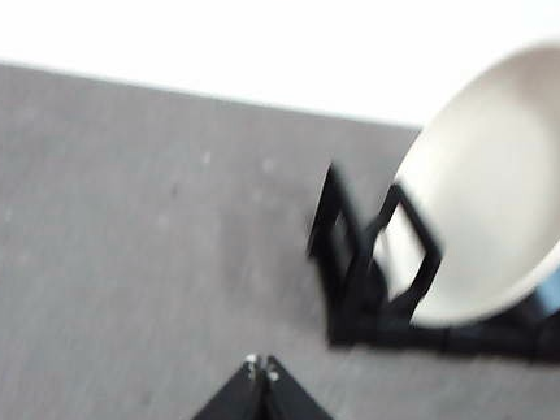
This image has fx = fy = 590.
Figure out whether the plate at column 507, row 174 lies left or right of the hand.
right
